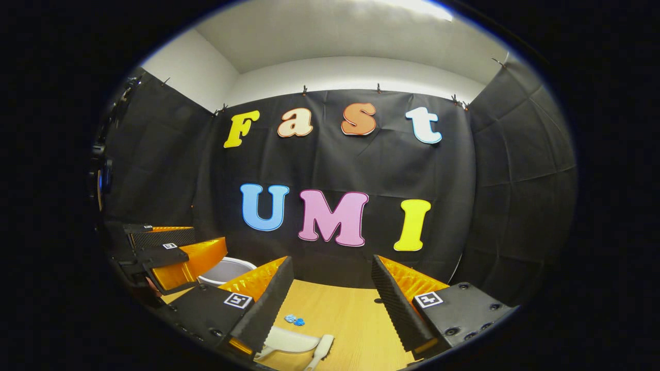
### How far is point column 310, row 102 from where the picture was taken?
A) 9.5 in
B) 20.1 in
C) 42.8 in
C

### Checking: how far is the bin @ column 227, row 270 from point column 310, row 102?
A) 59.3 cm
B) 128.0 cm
B

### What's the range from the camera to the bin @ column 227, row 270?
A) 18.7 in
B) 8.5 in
A

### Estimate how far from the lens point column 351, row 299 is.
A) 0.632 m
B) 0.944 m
A

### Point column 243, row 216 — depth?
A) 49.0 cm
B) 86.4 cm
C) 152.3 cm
B

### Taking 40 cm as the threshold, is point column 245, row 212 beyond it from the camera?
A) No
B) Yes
B

